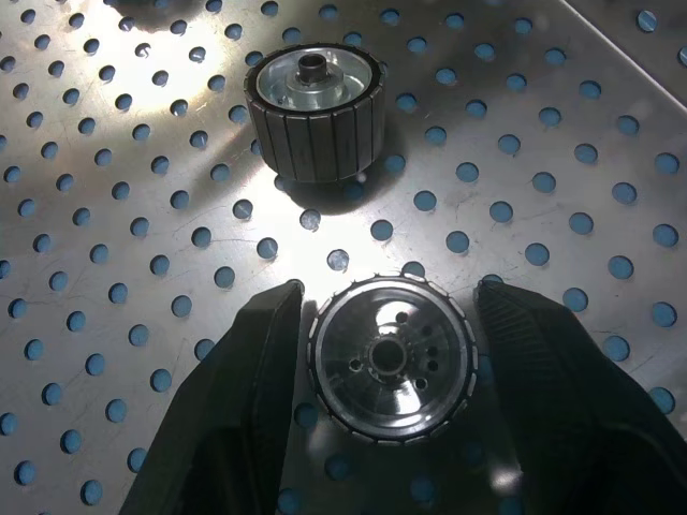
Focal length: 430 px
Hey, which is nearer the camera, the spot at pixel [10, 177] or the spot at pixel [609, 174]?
The spot at pixel [609, 174].

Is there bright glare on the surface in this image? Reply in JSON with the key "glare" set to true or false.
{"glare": true}

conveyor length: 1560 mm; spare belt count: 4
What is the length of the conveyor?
The conveyor is 1560 mm long.

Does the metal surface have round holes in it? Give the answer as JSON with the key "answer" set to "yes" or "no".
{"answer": "yes"}

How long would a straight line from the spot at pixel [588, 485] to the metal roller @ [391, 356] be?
1.7 inches.

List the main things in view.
two round ribbed parts, black gripper fingers, perforated metal surface

